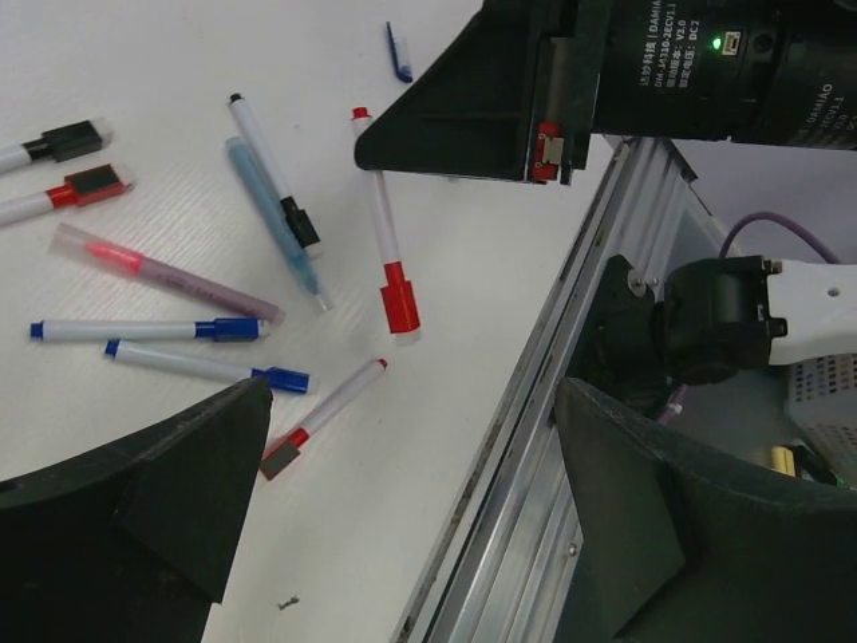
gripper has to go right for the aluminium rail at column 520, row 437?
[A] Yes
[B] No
[A] Yes
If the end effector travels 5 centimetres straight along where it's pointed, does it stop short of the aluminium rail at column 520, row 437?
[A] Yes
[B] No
[A] Yes
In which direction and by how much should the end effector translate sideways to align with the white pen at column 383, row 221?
Left by 1.7 centimetres.
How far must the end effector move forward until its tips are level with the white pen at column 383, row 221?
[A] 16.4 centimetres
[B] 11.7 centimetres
[B] 11.7 centimetres
